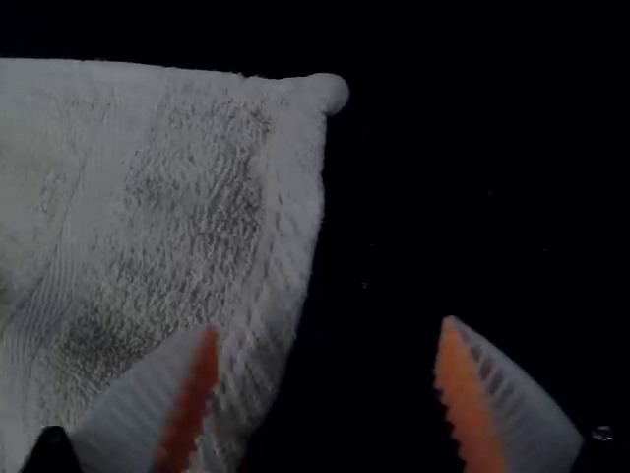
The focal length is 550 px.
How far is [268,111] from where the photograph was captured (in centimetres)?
13.8

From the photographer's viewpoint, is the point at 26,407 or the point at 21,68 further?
the point at 21,68

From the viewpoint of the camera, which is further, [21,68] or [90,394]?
[21,68]

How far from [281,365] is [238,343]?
11 millimetres

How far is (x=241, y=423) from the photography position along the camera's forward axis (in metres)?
0.119

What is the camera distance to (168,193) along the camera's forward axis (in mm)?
140

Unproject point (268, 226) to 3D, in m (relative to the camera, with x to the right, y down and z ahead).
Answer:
(-0.013, -0.005, 0.129)

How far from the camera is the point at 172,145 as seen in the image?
144mm

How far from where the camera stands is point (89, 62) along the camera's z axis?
0.545 feet

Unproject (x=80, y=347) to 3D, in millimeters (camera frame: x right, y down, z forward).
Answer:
(-67, 28, 135)

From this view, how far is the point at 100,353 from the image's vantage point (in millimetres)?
133

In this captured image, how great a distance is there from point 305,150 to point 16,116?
0.121 metres

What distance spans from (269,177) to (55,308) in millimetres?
74

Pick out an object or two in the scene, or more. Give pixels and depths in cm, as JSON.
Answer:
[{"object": "towel", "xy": [198, 188], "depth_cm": 13.8}]

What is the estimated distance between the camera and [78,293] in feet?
0.460

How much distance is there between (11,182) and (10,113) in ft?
0.107

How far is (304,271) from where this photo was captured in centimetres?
12.4
